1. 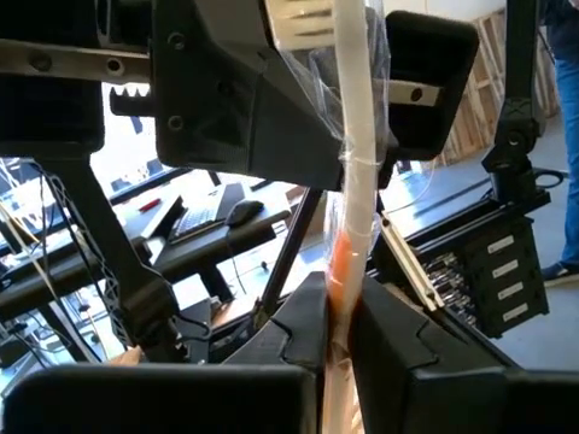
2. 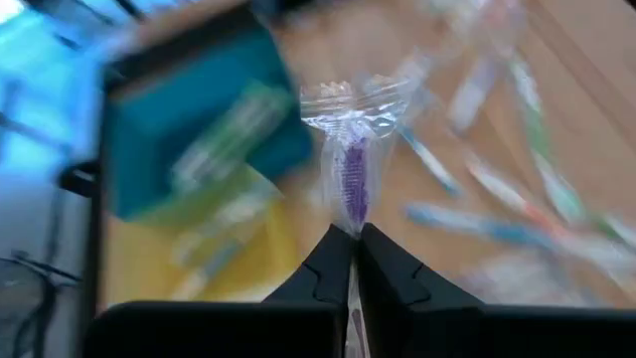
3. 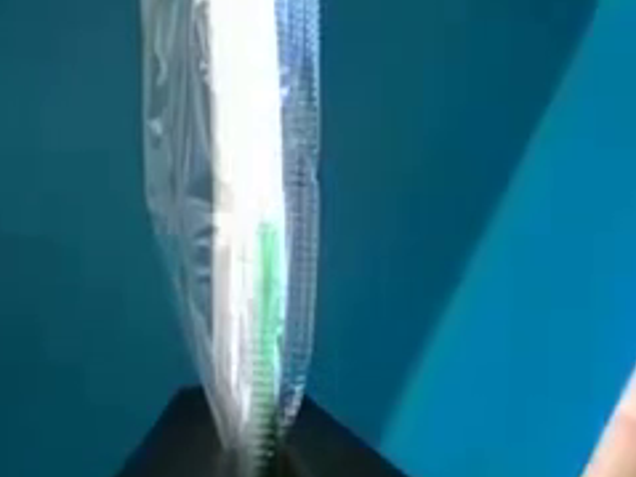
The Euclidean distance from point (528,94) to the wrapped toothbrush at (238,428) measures 20 cm.
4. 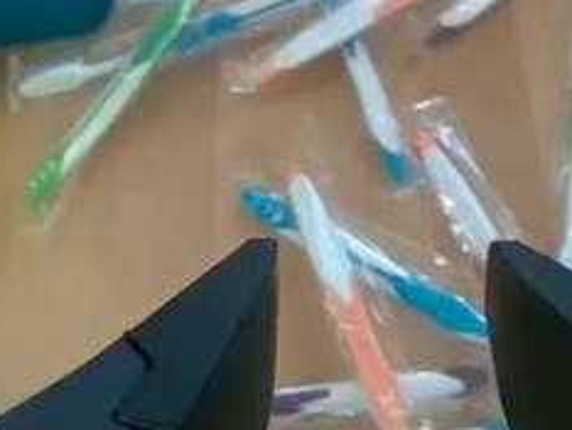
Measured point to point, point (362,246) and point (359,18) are 11 cm apart.
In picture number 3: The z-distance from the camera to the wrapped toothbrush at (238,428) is 9 cm.
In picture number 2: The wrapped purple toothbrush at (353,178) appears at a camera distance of 10 cm.
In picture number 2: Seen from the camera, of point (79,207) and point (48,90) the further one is point (48,90).
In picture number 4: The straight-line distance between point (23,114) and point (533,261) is 32 cm.
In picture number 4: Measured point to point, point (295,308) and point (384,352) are 4 cm apart.
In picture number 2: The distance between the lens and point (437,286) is 6 cm.
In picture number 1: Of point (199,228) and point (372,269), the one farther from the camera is point (199,228).
